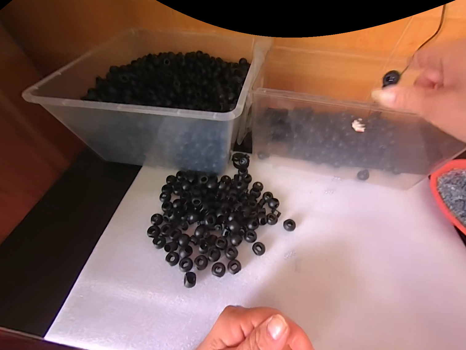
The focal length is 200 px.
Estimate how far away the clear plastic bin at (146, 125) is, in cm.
38.7
